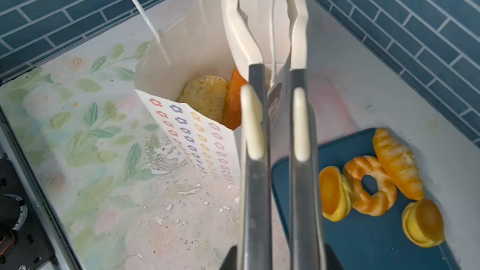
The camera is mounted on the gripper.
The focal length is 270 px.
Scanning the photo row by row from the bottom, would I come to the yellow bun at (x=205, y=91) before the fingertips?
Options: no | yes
no
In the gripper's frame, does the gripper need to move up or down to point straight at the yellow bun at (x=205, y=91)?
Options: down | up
down
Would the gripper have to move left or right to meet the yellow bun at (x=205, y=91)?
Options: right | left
left
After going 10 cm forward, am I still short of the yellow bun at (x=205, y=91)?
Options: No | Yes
Yes
